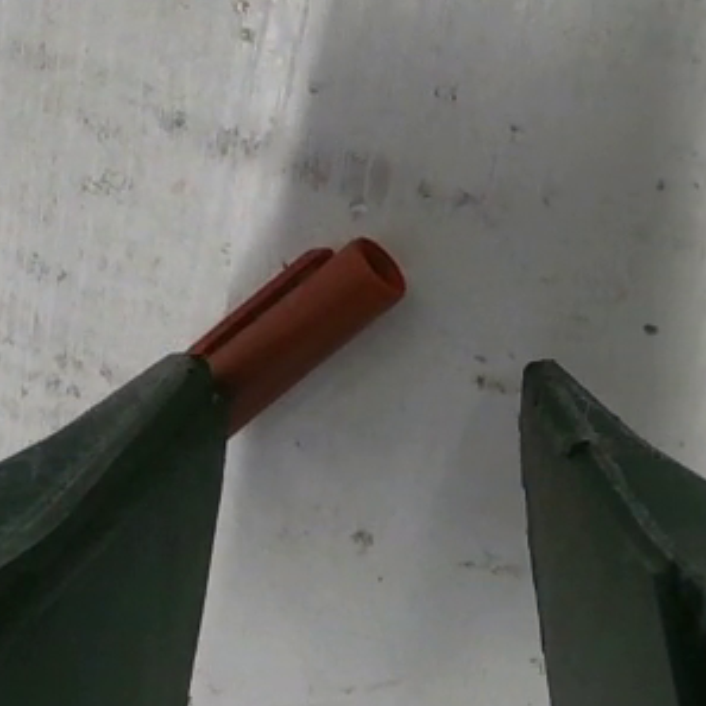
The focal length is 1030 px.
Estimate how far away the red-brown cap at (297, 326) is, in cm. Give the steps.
True size ≈ 1.4 cm
Endpoints: (264, 286), (324, 360)
Size in the image = √((324 − 264)² + (360 − 286)²) = 95 px
Distance from the camera = focal length × true size / size in the image = 1030 × 1.4 / 95 = 15.2 cm
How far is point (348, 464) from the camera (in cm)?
16.5
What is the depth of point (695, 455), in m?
0.155
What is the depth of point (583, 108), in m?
0.141
